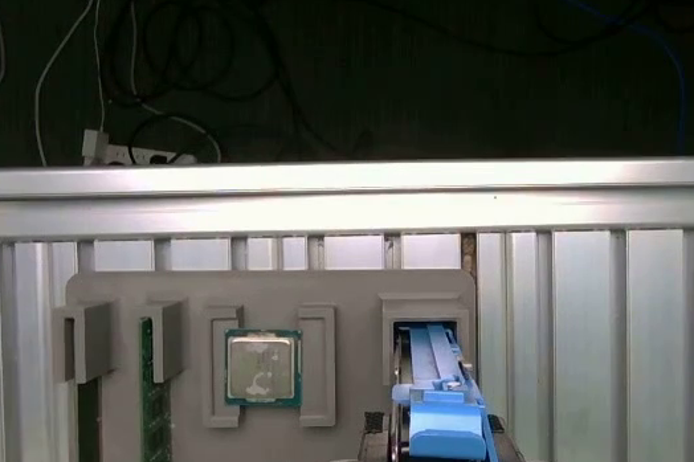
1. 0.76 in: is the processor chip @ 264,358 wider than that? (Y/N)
Y.
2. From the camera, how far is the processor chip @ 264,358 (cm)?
25.3
